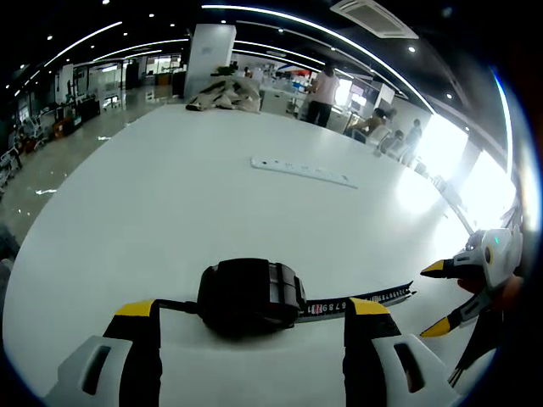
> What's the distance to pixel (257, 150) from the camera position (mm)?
Roughly 440mm.
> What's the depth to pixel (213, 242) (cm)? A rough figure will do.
The depth is 22cm.
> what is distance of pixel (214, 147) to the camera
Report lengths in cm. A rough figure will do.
Roughly 41cm.
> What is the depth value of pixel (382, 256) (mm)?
It's roughly 271mm from the lens.
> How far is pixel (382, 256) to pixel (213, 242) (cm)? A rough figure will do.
My estimate is 29cm.
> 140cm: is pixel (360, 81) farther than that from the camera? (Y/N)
Y.
